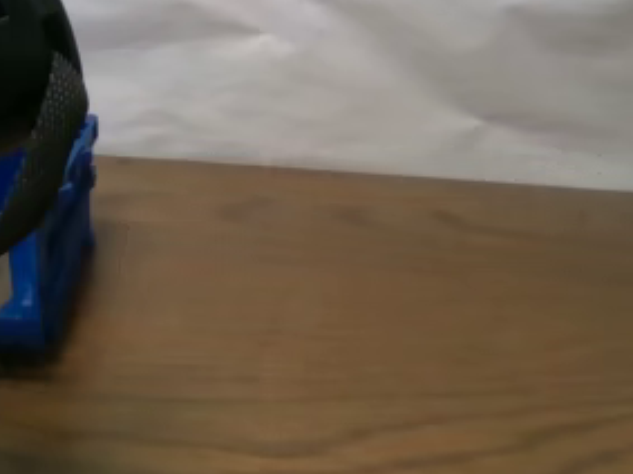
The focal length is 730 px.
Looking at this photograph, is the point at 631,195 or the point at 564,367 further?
the point at 631,195

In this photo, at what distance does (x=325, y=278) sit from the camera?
1.491 ft

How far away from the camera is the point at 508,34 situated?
1.826 feet

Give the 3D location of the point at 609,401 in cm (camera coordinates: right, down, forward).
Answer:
(14.5, 8.2, 37.5)

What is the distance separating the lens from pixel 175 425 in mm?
328

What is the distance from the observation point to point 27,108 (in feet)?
0.483

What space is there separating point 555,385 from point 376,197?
224 mm

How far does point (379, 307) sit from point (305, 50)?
0.222 m

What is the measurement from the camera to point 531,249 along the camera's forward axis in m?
0.513

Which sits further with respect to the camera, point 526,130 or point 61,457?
point 526,130

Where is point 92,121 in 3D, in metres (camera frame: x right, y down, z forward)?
(-0.139, -0.071, 0.447)

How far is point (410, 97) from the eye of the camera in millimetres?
576

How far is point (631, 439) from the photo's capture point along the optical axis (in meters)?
0.351

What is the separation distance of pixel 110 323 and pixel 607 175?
1.387 feet

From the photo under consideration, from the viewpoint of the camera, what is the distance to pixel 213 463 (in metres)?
0.310

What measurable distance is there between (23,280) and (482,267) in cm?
28.8

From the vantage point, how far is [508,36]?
0.558 metres

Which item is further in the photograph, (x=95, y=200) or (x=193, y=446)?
(x=95, y=200)

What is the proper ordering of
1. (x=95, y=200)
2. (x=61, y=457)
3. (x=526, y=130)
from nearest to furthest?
(x=61, y=457), (x=95, y=200), (x=526, y=130)

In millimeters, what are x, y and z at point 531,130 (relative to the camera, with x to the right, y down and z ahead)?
(166, -83, 593)

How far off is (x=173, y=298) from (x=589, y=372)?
230mm

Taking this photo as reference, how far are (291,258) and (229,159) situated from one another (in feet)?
0.499

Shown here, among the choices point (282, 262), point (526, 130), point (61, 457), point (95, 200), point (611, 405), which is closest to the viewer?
point (61, 457)
